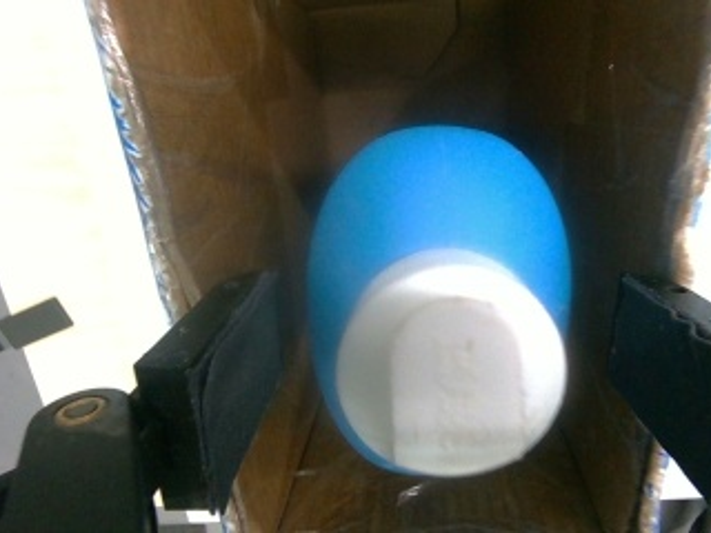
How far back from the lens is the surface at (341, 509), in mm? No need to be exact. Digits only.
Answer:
137
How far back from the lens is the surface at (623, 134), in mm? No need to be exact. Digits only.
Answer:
102
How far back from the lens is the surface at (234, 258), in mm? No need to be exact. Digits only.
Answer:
120
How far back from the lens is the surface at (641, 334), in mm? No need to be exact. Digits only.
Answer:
76
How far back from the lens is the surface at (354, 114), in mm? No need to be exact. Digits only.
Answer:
235
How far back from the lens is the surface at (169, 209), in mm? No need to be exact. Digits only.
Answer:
93
